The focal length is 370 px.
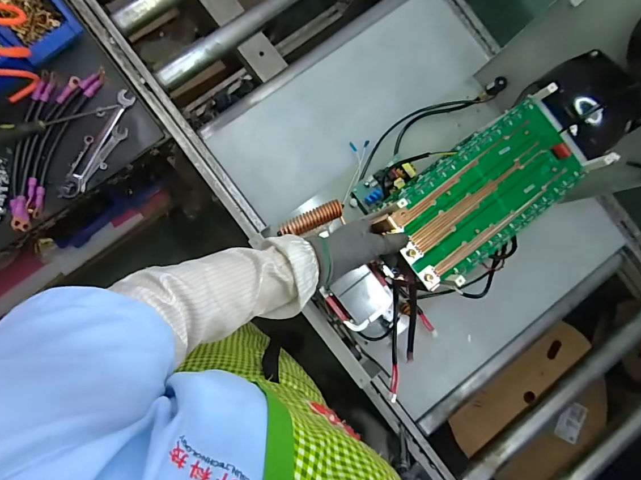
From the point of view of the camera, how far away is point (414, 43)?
2.627 ft

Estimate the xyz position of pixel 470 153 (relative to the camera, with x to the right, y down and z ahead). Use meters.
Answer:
(0.207, -0.121, 0.524)

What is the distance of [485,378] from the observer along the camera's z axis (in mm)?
771

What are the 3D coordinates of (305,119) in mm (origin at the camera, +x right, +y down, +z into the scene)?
(-33, -246, 745)

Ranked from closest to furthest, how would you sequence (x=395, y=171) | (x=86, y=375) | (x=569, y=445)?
(x=86, y=375), (x=395, y=171), (x=569, y=445)

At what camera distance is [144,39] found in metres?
1.227

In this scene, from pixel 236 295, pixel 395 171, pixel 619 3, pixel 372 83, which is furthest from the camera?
pixel 372 83

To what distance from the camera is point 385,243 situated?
1.559 ft

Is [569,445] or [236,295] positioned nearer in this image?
[236,295]

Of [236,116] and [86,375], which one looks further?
[236,116]

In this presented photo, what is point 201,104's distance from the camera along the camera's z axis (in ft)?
3.206

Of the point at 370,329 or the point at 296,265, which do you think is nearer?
the point at 296,265

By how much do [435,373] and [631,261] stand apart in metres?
0.516

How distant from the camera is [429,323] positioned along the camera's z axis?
73.5 centimetres

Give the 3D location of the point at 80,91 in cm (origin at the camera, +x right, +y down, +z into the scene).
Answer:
(-45.4, -27.9, 66.0)

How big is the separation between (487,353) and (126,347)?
28.87 inches

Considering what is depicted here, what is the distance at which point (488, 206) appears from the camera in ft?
1.721

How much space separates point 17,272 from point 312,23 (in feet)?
3.483

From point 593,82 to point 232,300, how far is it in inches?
24.63

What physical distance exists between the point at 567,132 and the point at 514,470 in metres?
0.810

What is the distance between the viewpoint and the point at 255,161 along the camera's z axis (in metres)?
0.734

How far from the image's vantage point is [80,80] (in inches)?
26.22

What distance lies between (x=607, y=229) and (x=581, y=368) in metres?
0.306
